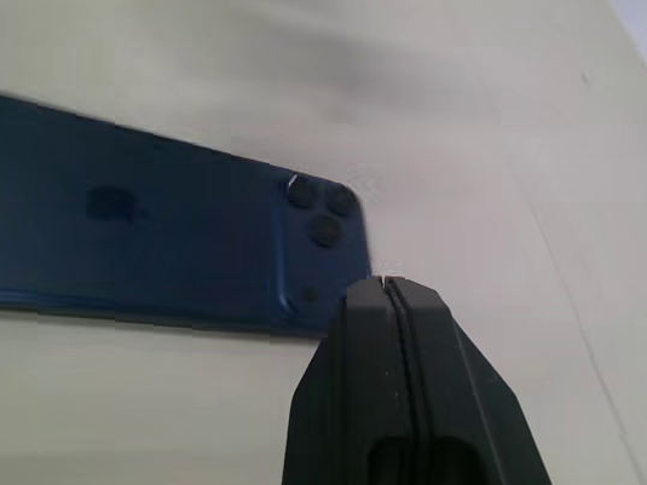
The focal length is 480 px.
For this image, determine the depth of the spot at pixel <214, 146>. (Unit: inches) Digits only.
8.1
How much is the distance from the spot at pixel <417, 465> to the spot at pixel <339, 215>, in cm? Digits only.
15.3
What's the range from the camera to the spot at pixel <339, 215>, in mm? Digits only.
207
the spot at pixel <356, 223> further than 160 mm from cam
Yes
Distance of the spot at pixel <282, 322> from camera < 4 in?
No
